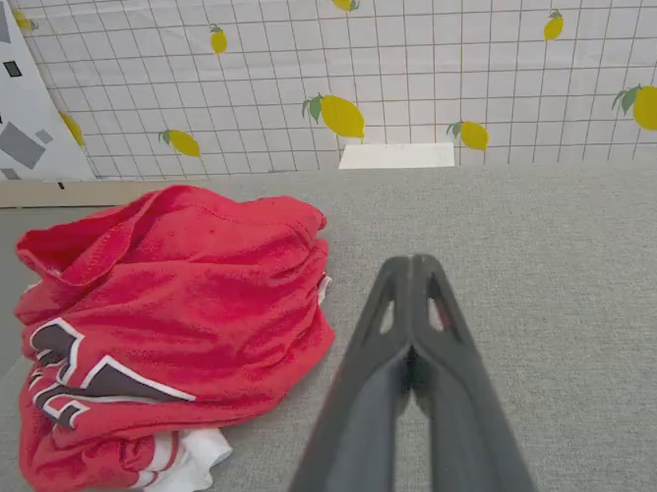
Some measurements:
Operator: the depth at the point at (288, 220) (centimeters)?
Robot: 27.2 cm.
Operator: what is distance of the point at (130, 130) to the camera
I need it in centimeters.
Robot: 105.5 cm.
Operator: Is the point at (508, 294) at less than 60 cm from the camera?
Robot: Yes.
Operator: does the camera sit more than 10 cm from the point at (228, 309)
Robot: Yes.
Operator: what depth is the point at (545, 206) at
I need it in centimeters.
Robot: 35.4 cm.
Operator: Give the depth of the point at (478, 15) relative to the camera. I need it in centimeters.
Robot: 78.3 cm.
